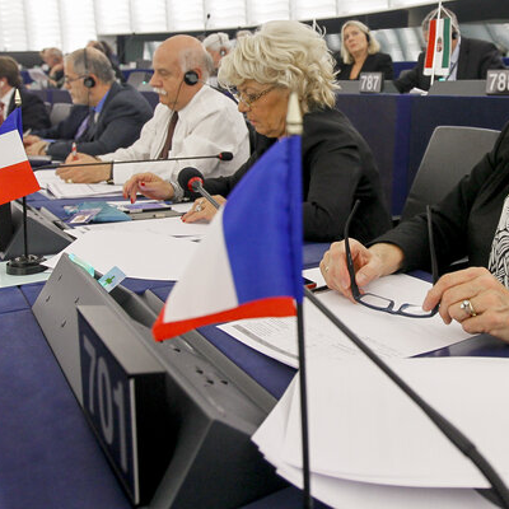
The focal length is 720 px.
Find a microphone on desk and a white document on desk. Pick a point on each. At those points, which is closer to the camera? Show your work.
Microphone on desk: at (144, 159), depth ≈ 183.1 cm
White document on desk: at (494, 415), depth ≈ 51.4 cm
Comparison: 51.4 < 183.1
Closer: white document on desk
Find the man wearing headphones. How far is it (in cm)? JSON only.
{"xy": [174, 124], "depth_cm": 197.9}
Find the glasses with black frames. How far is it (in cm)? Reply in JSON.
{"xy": [383, 300], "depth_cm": 78.8}
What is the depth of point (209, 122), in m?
1.826
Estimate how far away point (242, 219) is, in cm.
41.9
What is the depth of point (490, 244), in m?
0.986
